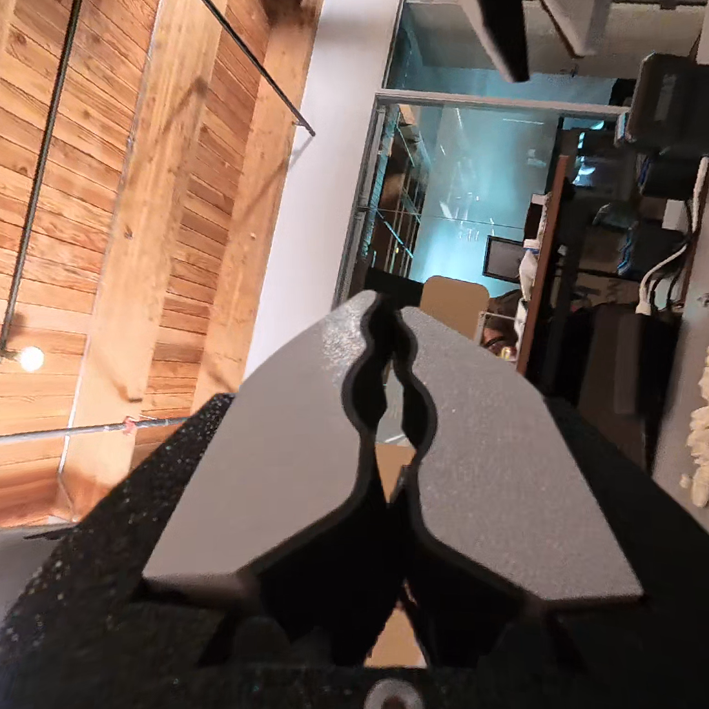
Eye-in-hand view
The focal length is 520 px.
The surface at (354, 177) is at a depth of 4.34 m.
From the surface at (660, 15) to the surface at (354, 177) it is 2.68 m.
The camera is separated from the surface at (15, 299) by 2.77 m.
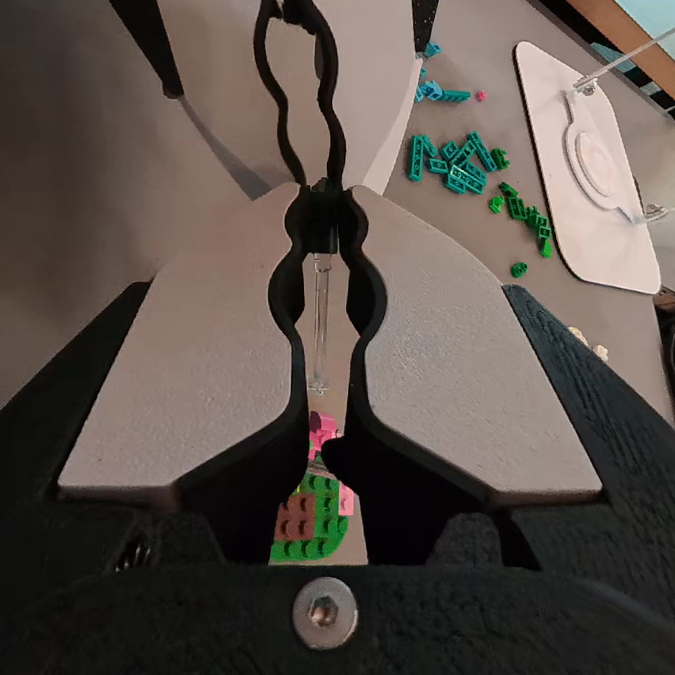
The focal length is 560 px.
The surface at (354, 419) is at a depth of 0.08 m.
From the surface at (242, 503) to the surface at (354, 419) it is 0.02 m.
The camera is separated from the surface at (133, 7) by 0.12 m.
